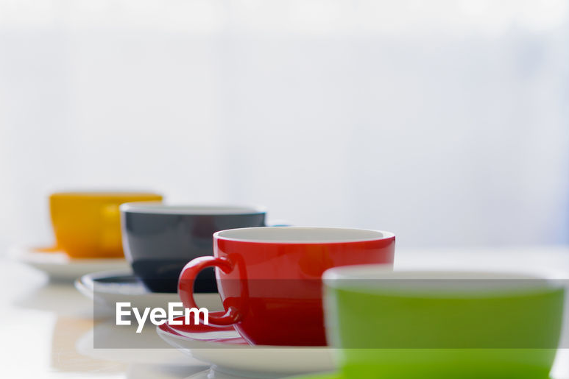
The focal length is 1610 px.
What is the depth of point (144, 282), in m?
1.001
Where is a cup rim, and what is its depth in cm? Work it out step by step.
Position in the image: (437, 275)
Edge pixels: (322, 279), (562, 286)
Size in pixels = √((562 - 322)² + (286 - 279)²) = 240 px
Physical size ≈ 9.5 cm
Depth = focal length · physical size / size in pixels = 1610 · 9.5 / 240 = 63.7 cm
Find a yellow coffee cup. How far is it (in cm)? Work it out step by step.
Position in the image: (90, 221)
Edge pixels: (55, 232), (163, 198)
Size in pixels = √((163 - 55)² + (232 - 198)²) = 113 px
Physical size ≈ 8.3 cm
Depth = focal length · physical size / size in pixels = 1610 · 8.3 / 113 = 118.3 cm
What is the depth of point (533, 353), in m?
0.619
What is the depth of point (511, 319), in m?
0.614
